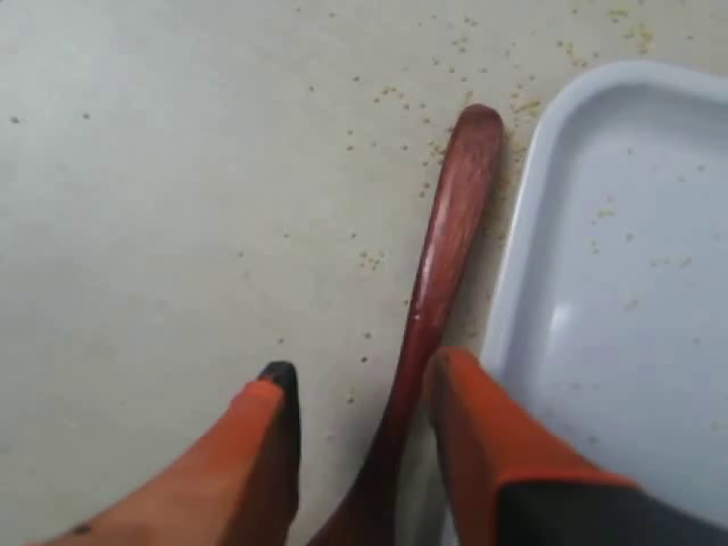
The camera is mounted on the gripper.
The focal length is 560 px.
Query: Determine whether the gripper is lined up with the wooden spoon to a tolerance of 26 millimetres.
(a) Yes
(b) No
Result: (b) No
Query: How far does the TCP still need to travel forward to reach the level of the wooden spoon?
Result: 15 millimetres
